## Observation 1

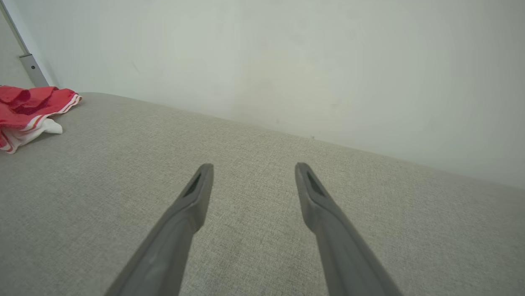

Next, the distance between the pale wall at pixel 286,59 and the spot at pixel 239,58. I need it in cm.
About 10.7 cm.
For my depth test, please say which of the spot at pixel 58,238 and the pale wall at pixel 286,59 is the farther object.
The pale wall at pixel 286,59.
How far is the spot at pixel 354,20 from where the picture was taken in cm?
About 33.0 cm.
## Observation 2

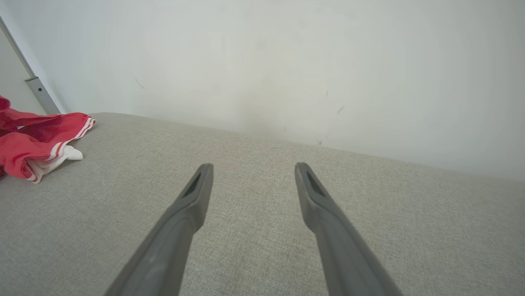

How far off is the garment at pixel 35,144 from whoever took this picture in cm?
About 27.7 cm.
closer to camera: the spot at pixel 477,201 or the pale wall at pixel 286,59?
The spot at pixel 477,201.
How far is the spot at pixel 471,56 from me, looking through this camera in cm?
About 30.3 cm.
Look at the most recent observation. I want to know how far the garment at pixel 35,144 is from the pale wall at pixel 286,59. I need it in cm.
About 43.3 cm.
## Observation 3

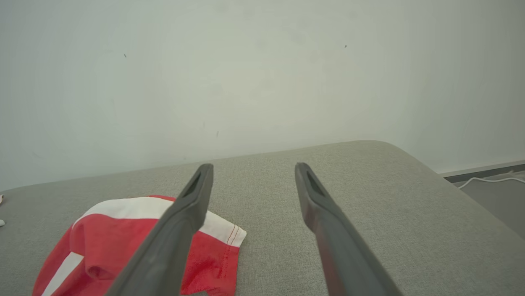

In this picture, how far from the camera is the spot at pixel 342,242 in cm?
About 6.5 cm.
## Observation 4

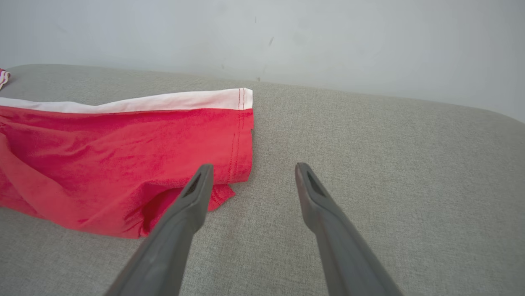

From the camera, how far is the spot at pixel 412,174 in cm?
About 20.3 cm.
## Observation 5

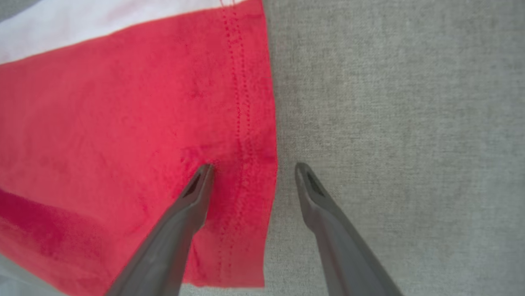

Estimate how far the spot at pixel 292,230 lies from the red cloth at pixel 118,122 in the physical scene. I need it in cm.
About 10.7 cm.
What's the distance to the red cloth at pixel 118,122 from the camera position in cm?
About 10.5 cm.
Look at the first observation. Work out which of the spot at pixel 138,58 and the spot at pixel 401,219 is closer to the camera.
The spot at pixel 401,219.
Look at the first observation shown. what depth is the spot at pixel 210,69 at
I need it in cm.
About 48.0 cm.
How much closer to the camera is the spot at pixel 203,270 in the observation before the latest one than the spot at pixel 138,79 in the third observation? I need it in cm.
36.7 cm.
